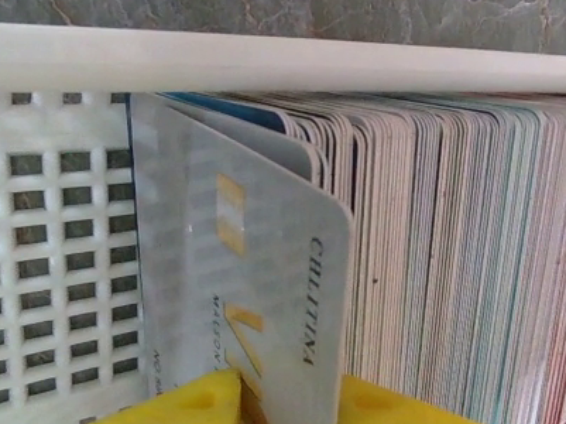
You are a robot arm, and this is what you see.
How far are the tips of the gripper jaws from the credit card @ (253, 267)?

About 28 millimetres

